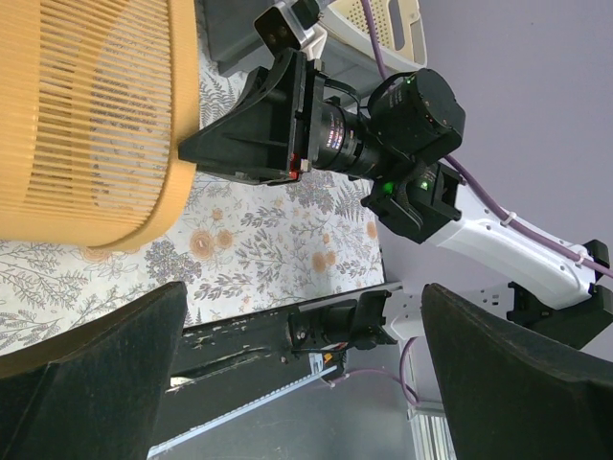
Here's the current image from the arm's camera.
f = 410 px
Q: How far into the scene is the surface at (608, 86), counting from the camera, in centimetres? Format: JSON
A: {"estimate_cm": 72.9}
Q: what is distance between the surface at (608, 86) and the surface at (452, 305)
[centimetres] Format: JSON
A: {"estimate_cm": 83.9}
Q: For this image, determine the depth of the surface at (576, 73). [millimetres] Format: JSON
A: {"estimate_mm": 760}
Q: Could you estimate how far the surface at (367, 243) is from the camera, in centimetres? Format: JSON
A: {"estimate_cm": 92.3}
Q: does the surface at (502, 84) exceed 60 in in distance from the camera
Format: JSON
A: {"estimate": false}
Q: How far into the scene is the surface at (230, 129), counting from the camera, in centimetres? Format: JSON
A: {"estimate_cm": 30.0}
